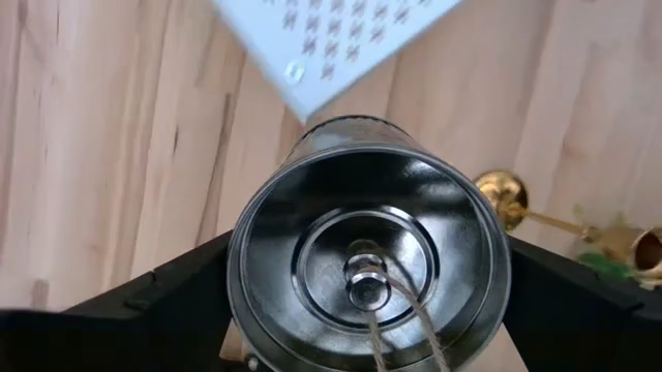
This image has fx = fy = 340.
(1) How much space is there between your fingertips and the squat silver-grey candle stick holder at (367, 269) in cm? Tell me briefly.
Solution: The gap is 2.9 centimeters.
